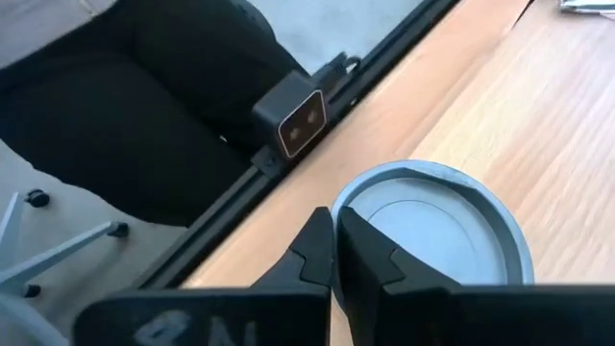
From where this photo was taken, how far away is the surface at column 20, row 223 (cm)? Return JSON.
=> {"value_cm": 116}
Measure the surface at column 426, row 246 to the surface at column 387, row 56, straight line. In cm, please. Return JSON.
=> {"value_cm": 22}
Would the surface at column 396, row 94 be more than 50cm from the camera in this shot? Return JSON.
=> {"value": false}
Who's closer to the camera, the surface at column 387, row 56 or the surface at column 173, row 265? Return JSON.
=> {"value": "surface at column 173, row 265"}
